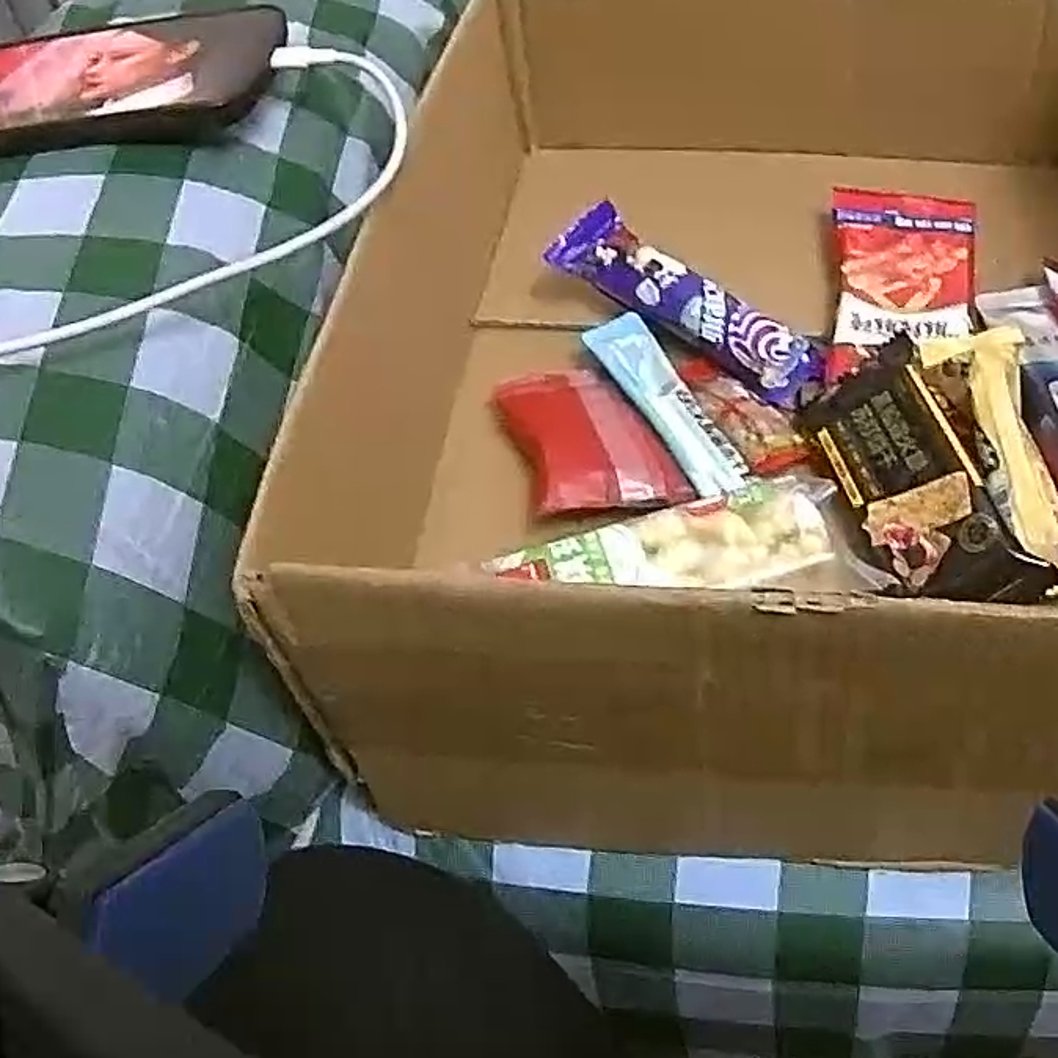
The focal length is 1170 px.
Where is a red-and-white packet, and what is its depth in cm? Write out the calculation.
Pixel: (906, 248)
Edge pixels: (841, 283), (973, 287)
Apparent span = √((973 - 841)² + (287 - 283)²) = 132 px
Real span ≈ 5.6 cm
Depth = focal length × real span / apparent span = 1170 × 5.6 / 132 = 49.6 cm
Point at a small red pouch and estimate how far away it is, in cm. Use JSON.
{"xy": [584, 440], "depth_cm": 42.1}
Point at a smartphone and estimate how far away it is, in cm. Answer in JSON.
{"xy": [165, 77], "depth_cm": 37.3}
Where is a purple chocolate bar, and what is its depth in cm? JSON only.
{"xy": [636, 277], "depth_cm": 45.1}
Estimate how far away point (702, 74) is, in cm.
52.0
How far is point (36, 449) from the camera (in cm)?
29.1
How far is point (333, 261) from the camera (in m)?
0.398
